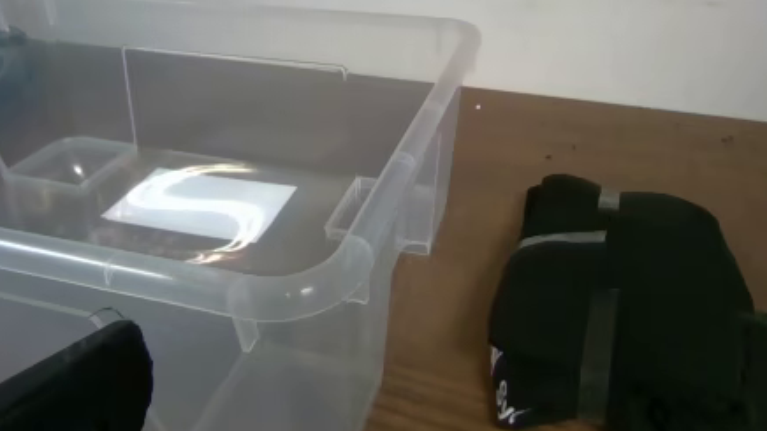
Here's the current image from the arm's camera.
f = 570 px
### Looking at the image, does the container at (305, 275) sit to the right of the end effector? (Y/N)
N

### The gripper needs to line up with the folded black garment at (620, 303); what side-to-side move does that take, in cm? Round it.
Roughly 10 cm right.

